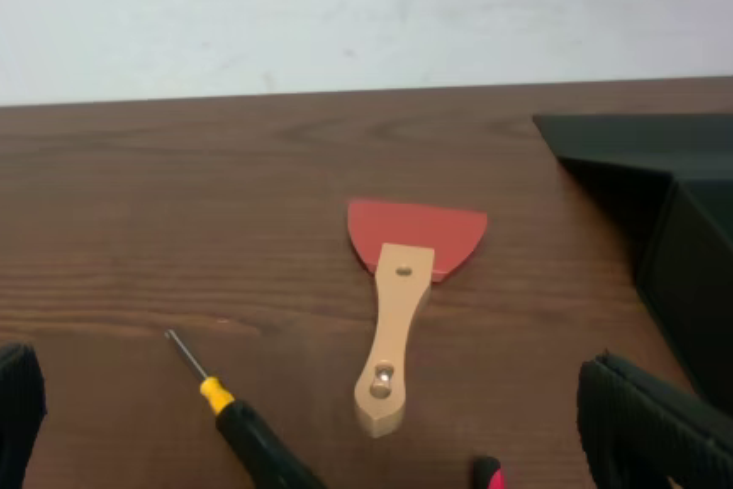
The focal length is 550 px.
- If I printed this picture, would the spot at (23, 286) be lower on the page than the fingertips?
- no
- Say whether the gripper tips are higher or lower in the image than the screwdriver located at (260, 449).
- higher
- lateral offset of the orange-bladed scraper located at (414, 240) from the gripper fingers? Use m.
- 0.066 m right
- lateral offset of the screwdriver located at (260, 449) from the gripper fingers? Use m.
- 0.023 m left
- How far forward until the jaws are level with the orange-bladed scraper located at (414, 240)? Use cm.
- 24.0 cm
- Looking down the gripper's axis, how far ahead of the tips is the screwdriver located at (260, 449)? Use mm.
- 96 mm
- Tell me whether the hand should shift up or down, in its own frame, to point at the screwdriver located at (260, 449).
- down
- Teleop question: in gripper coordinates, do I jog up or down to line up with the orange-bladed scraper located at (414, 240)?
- down
